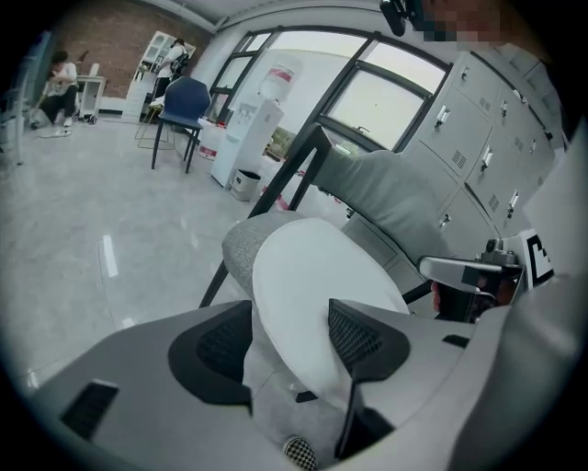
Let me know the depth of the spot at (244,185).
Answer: Around 112.7 centimetres.
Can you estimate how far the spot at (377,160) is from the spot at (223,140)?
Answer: Around 129.8 centimetres.
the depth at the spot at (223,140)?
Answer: Around 107.8 centimetres.
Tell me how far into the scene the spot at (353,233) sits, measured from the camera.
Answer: Around 69.1 centimetres.
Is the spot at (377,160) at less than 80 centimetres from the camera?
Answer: Yes.
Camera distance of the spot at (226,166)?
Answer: Around 112.4 centimetres.
